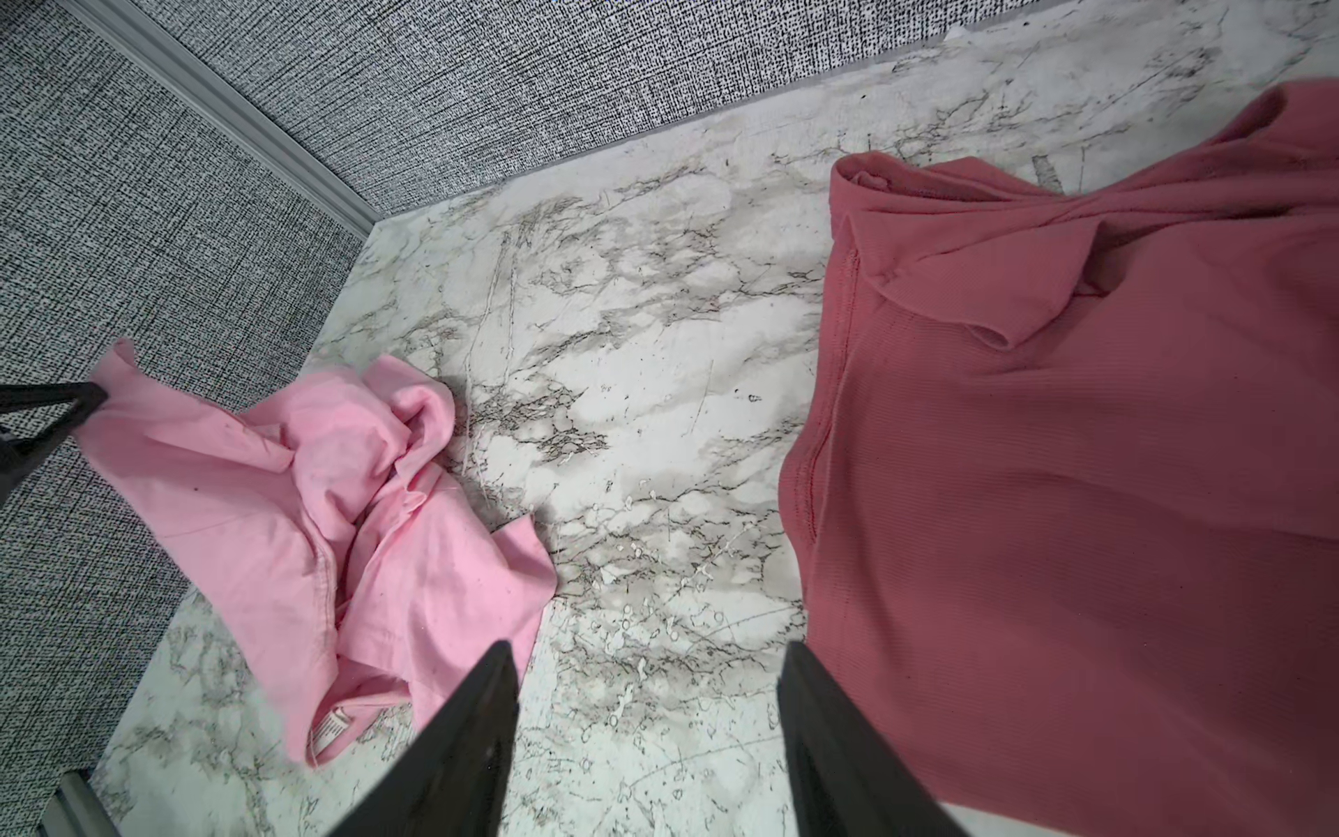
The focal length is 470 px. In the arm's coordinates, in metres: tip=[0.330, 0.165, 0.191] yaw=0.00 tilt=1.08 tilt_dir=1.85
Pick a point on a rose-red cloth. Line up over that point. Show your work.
Rose-red cloth: at (1062, 469)
Spot straight below the gripper: (812, 688)
Error right in the picture ≈ 0.109 m
Error up in the picture ≈ 0.058 m
Picture right, in the arm's axes = (cos(yaw), sin(yaw)) = (cos(0.00), sin(0.00)) = (1.000, 0.000)
Picture up, in the arm's axes = (-sin(yaw), cos(yaw)) = (0.000, 1.000)
Move = error right × picture right + error up × picture up = 0.109 × (1.000, 0.000) + 0.058 × (0.000, 1.000) = (0.109, 0.058) m
New position = tip + move = (0.330, 0.165) + (0.109, 0.058) = (0.439, 0.223) m
Distance to move = √(0.109² + 0.058²) = 0.123 m
Lined up to begin with (within 0.02 m)? 0.123 ≥ 0.02, so no
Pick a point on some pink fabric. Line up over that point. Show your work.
Pink fabric: at (300, 503)
Spot straight below the gripper: (812, 688)
Error right in the picture ≈ -0.388 m
Error up in the picture ≈ 0.134 m
Picture right, in the arm's axes = (cos(yaw), sin(yaw)) = (cos(0.00), sin(0.00)) = (1.000, 0.000)
Picture up, in the arm's axes = (-sin(yaw), cos(yaw)) = (0.000, 1.000)
Move = error right × picture right + error up × picture up = -0.388 × (1.000, 0.000) + 0.134 × (0.000, 1.000) = (-0.388, 0.134) m
New position = tip + move = (0.330, 0.165) + (-0.388, 0.134) = (-0.058, 0.299) m
Distance to move = √((-0.388)² + 0.134²) = 0.410 m
Lined up to begin with (within 0.02 m)? 0.410 ≥ 0.02, so no
